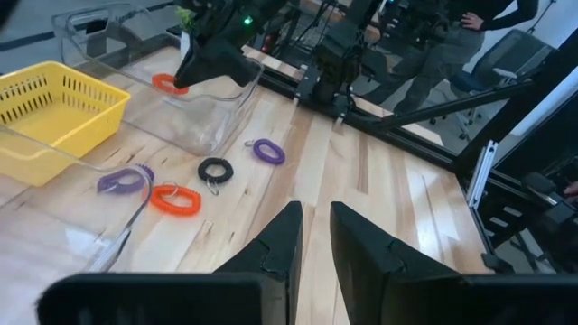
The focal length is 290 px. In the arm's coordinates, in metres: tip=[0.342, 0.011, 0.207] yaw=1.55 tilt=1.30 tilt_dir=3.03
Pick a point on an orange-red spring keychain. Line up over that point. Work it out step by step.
Orange-red spring keychain: at (163, 190)
Where the gripper would land: below the image
Gap right in the image ≈ -0.111 m
Gap up in the image ≈ 0.201 m
Image right, in the arm's axes = (cos(yaw), sin(yaw)) = (cos(1.55), sin(1.55)) = (0.021, 1.000)
Image up, in the arm's axes = (-sin(yaw), cos(yaw)) = (-1.000, 0.021)
Move = gap right · image right + gap up · image up = -0.111 · (0.021, 1.000) + 0.201 · (-1.000, 0.021) = (-0.203, -0.107) m
Target = tip + move = (0.342, 0.011) + (-0.203, -0.107) = (0.139, -0.096) m
Distance to move = √((-0.203)² + (-0.107)²) = 0.229 m
Lined up before the move (within 0.02 m)? 0.229 ≥ 0.02, so no
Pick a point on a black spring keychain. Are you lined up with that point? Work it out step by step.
Black spring keychain: at (213, 181)
Where the gripper would land: below the image
Gap right in the image ≈ -0.057 m
Gap up in the image ≈ 0.237 m
Image right, in the arm's axes = (cos(yaw), sin(yaw)) = (cos(1.55), sin(1.55)) = (0.021, 1.000)
Image up, in the arm's axes = (-sin(yaw), cos(yaw)) = (-1.000, 0.021)
Move = gap right · image right + gap up · image up = -0.057 · (0.021, 1.000) + 0.237 · (-1.000, 0.021) = (-0.238, -0.052) m
Target = tip + move = (0.342, 0.011) + (-0.238, -0.052) = (0.104, -0.041) m
Distance to move = √((-0.238)² + (-0.052)²) = 0.244 m
Lined up (within 0.02 m)? 0.244 ≥ 0.02, so no
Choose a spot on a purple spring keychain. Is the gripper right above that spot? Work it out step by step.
Purple spring keychain: at (109, 185)
Where the gripper would land: below the image
Gap right in the image ≈ -0.171 m
Gap up in the image ≈ 0.188 m
Image right, in the arm's axes = (cos(yaw), sin(yaw)) = (cos(1.55), sin(1.55)) = (0.021, 1.000)
Image up, in the arm's axes = (-sin(yaw), cos(yaw)) = (-1.000, 0.021)
Move = gap right · image right + gap up · image up = -0.171 · (0.021, 1.000) + 0.188 · (-1.000, 0.021) = (-0.192, -0.167) m
Target = tip + move = (0.342, 0.011) + (-0.192, -0.167) = (0.150, -0.156) m
Distance to move = √((-0.192)² + (-0.167)²) = 0.254 m
Lined up (within 0.02 m)? 0.254 ≥ 0.02, so no
